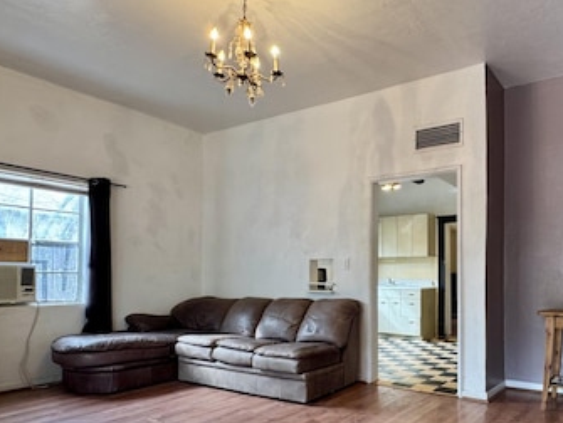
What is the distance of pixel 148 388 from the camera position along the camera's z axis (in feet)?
14.4

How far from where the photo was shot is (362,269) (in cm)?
429

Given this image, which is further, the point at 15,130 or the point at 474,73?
the point at 15,130

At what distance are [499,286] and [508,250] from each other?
0.38 metres

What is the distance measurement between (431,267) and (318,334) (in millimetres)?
4108

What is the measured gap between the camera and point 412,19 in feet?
10.3

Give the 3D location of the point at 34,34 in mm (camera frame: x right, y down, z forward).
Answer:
(-1831, -1338, 4098)

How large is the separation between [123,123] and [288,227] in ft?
7.27

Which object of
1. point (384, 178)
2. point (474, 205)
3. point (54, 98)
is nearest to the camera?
point (474, 205)

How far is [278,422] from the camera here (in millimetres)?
3124

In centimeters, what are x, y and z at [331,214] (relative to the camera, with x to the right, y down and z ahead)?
(60, 5, 467)

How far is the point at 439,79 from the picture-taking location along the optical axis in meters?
3.95

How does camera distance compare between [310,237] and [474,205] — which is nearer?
[474,205]

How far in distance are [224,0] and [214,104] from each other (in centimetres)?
202

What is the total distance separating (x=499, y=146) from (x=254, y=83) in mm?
2370

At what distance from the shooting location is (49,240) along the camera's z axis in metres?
5.04

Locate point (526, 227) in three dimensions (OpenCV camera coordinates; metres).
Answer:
(2.38, 0.14, 3.67)

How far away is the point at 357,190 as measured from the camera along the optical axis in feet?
14.6

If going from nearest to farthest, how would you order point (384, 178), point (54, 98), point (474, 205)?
point (474, 205) → point (384, 178) → point (54, 98)

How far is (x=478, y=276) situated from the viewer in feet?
11.1

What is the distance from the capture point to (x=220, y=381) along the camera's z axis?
13.8 ft

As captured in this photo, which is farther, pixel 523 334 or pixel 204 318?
pixel 204 318

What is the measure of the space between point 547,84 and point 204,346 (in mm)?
4223
